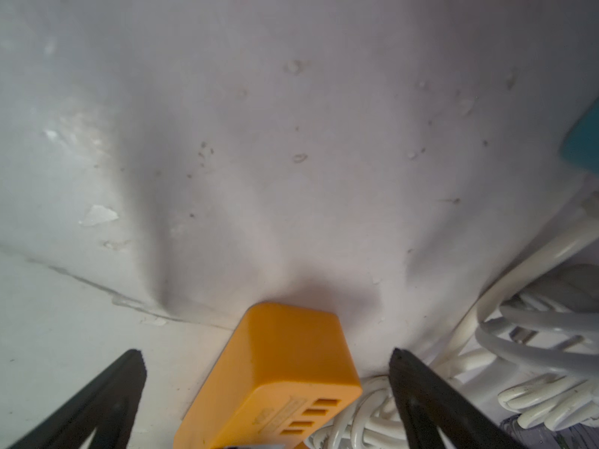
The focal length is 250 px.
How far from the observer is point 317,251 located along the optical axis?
9.6cm

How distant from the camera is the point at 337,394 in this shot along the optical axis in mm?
102

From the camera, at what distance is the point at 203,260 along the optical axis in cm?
8.8

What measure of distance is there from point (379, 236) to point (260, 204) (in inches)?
1.87

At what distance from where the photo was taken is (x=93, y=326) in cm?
9.8

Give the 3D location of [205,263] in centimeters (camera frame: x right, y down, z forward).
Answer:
(-3.5, 1.3, 8.9)

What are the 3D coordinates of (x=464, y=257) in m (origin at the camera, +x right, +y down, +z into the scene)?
(0.069, 0.013, 0.116)

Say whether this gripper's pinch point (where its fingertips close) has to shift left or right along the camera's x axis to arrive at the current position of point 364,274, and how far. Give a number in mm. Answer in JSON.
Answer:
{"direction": "right", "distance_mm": 37}

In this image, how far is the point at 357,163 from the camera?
0.08m

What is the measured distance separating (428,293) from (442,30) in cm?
10.4

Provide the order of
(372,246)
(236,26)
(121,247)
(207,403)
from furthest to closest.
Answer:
(207,403) → (372,246) → (121,247) → (236,26)

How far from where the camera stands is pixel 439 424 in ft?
0.26

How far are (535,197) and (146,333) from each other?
0.16 meters

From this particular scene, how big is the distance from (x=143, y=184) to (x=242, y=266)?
44mm

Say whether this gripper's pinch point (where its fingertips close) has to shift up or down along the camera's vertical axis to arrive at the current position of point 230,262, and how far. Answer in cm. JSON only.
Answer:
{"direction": "up", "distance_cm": 3.6}

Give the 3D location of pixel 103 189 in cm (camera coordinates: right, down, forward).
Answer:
(-5.5, -0.9, 6.5)

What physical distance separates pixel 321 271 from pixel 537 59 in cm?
8.4

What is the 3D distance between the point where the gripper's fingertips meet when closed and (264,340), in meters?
0.008

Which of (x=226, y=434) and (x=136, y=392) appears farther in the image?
(x=226, y=434)

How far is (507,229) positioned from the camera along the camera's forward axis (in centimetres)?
11.0

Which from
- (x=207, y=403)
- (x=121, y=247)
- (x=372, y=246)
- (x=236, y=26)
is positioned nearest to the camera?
(x=236, y=26)

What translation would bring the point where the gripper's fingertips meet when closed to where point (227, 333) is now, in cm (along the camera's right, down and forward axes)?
(-2.5, 0.0, 2.4)

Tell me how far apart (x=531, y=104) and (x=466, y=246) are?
0.05m

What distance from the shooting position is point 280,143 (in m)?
0.07

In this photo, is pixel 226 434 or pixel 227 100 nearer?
pixel 227 100

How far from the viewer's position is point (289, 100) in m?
0.06

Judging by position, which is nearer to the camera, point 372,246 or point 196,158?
point 196,158
